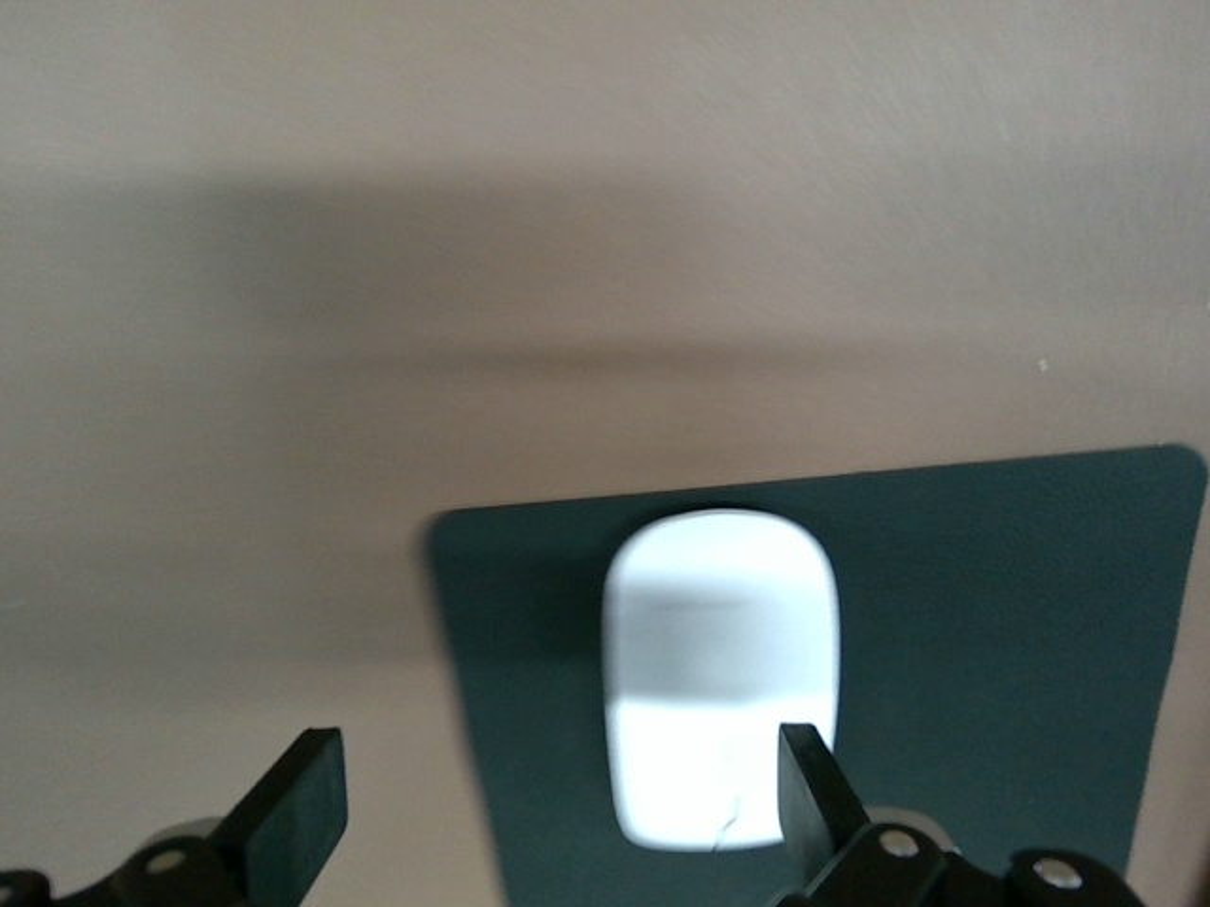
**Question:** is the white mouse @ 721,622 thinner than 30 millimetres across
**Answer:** No.

